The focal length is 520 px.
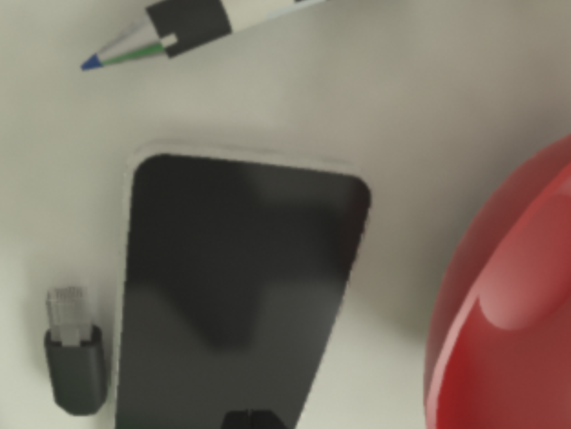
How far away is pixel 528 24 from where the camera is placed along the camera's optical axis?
142 mm

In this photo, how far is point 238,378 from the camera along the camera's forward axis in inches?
6.22

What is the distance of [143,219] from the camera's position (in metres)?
0.128

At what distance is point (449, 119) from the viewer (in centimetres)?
14.8

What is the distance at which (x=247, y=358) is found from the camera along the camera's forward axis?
15.5 cm

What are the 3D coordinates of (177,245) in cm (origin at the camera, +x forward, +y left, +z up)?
(13.4, 2.8, -0.8)

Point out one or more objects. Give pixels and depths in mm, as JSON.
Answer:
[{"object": "plug", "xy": [73, 353], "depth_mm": 135}, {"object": "phone", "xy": [223, 298], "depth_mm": 144}]

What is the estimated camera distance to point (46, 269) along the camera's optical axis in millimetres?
135

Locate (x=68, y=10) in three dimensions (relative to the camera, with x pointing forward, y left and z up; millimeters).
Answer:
(110, 48, 51)

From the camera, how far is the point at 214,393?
0.158m

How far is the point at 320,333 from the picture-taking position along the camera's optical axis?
0.158 meters
